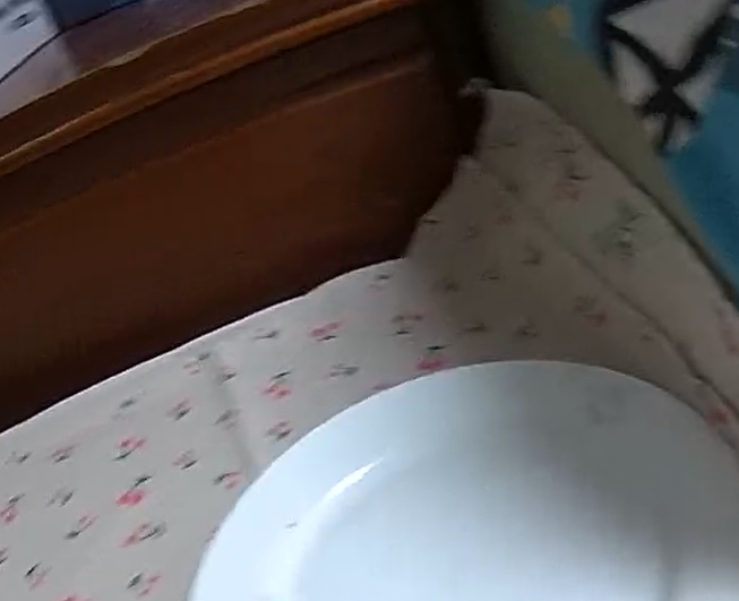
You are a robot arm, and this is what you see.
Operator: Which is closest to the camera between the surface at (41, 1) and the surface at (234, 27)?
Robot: The surface at (234, 27)
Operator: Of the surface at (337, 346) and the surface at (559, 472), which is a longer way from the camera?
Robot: The surface at (337, 346)
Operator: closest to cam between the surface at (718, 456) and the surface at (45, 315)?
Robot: The surface at (718, 456)
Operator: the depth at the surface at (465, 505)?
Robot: 305 millimeters
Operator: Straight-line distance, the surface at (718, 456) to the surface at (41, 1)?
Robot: 609 millimeters
